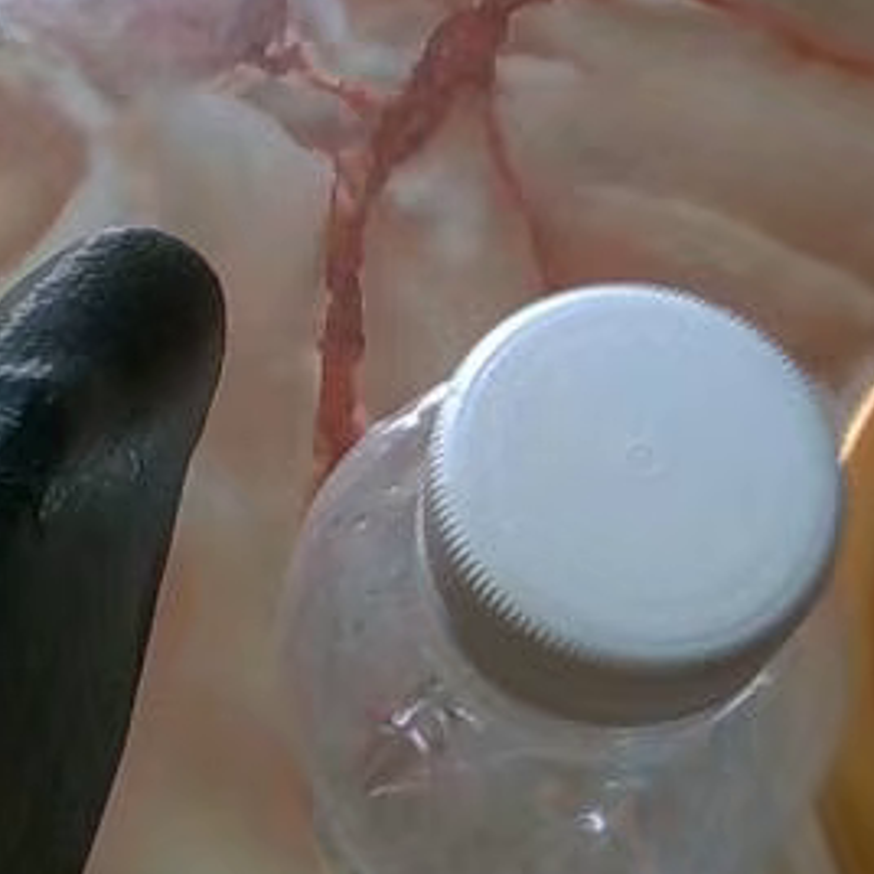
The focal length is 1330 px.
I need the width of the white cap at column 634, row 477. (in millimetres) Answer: 26 mm
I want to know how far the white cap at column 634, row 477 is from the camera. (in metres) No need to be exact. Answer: 0.08 m
